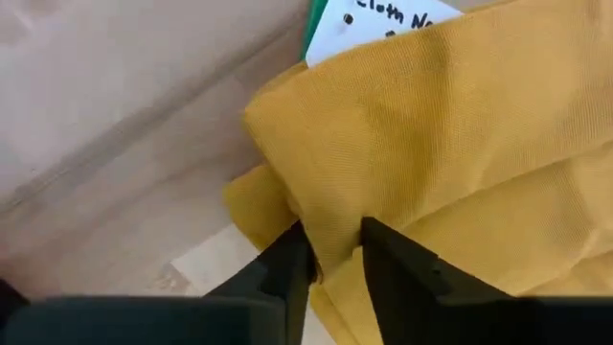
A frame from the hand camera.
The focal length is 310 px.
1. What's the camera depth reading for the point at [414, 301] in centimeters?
6 cm
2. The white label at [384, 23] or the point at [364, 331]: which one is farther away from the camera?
the point at [364, 331]
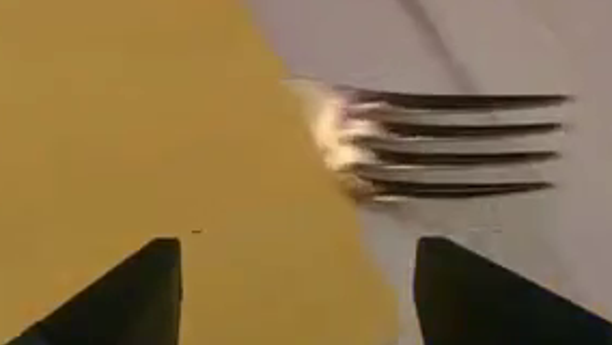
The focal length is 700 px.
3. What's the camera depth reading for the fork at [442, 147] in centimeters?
16 cm
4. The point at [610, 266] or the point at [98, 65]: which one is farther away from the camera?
the point at [98, 65]
